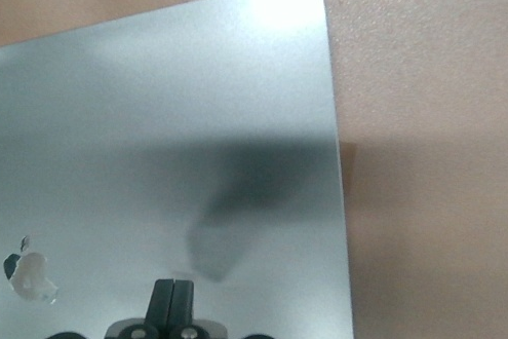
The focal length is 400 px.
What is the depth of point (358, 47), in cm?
16.0
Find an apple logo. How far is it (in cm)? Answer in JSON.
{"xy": [23, 268], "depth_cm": 21.6}
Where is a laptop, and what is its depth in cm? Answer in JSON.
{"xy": [57, 173], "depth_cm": 20.0}
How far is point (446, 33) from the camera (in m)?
0.150
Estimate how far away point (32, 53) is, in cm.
19.5
